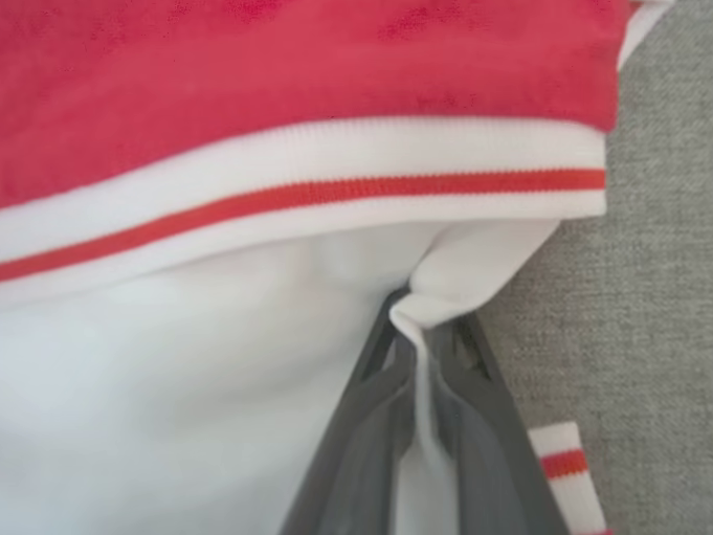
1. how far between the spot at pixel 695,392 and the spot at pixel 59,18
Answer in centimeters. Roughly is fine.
14 cm
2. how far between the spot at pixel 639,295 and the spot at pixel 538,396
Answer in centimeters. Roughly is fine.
3 cm
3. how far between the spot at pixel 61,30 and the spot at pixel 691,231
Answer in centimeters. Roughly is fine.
12 cm
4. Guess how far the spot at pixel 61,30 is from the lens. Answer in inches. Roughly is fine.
4 in
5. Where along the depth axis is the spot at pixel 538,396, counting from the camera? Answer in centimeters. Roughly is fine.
9 cm
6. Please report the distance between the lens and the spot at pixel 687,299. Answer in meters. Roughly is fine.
0.09 m
